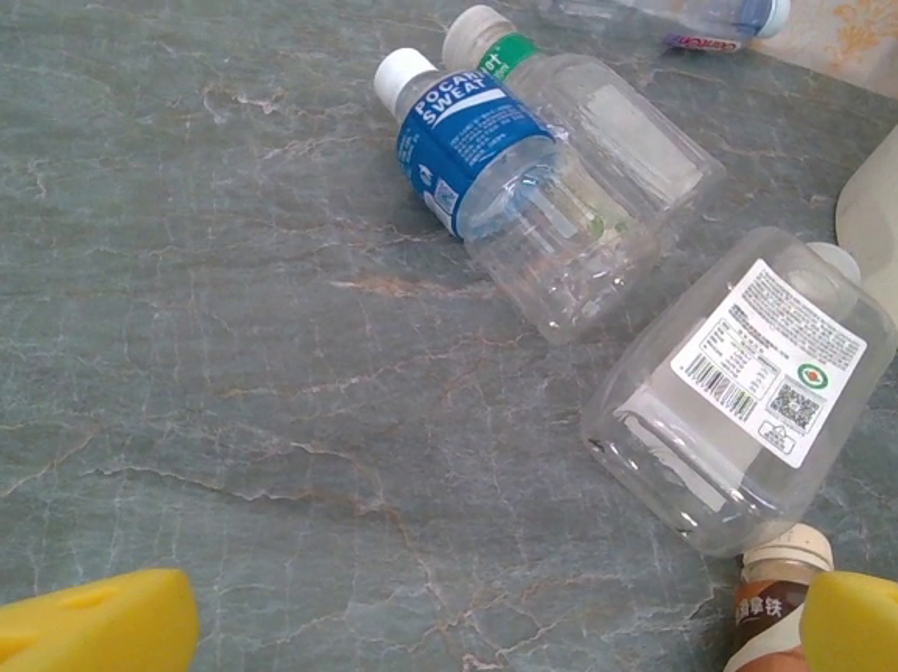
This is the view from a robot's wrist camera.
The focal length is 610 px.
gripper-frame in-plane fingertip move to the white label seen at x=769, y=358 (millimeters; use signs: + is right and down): [110, 31]
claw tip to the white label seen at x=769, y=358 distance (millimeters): 197
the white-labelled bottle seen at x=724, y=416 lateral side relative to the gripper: right
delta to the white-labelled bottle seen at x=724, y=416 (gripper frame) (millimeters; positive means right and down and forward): [84, 41, 130]
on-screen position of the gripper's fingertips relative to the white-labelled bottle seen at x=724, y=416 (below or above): below
